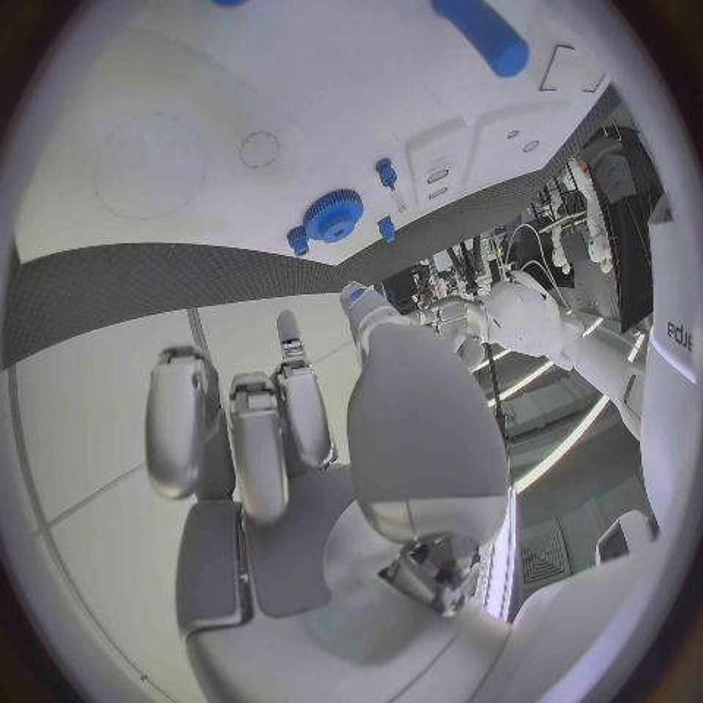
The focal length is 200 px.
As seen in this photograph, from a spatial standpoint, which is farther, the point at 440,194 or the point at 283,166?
the point at 440,194

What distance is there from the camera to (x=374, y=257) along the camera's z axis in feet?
1.398

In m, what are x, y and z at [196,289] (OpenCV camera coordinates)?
(-0.187, -0.063, 0.206)

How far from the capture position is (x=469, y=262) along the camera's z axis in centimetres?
69.7

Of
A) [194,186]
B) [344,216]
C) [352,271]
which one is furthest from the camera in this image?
[352,271]

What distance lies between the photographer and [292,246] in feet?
0.645

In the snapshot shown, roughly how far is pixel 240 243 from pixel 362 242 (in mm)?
201

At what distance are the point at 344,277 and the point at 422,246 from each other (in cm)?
22.0

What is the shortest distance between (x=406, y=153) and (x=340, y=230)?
91mm

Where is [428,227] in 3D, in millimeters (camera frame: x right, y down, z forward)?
(170, -200, 348)

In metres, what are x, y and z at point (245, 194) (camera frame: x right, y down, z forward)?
(-0.072, -0.092, 0.117)

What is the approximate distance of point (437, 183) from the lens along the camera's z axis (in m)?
0.179

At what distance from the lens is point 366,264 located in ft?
1.520

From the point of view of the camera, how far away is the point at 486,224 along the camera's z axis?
0.426 m

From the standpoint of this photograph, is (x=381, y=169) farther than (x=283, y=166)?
Yes

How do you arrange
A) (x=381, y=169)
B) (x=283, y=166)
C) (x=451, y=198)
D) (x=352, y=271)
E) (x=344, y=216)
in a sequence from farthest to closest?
(x=352, y=271)
(x=451, y=198)
(x=344, y=216)
(x=381, y=169)
(x=283, y=166)

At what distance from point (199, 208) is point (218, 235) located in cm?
3.9

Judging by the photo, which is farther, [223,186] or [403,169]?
[403,169]

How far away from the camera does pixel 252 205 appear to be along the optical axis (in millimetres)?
132

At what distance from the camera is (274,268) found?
275 mm

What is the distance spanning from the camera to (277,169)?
10.9 centimetres

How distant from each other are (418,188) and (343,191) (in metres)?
0.088

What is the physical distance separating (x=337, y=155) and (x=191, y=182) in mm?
101
